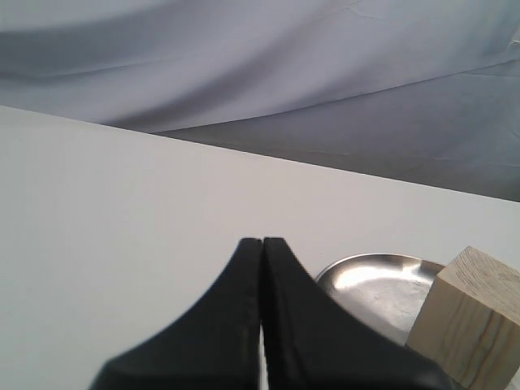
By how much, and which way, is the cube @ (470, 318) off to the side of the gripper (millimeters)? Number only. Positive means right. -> +155
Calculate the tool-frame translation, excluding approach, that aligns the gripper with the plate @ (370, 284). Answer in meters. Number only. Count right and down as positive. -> (+0.111, +0.173)
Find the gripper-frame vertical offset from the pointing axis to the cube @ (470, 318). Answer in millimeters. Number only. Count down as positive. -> +131
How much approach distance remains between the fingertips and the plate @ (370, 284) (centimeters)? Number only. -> 24.2
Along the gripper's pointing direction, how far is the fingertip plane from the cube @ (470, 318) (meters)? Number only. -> 0.142
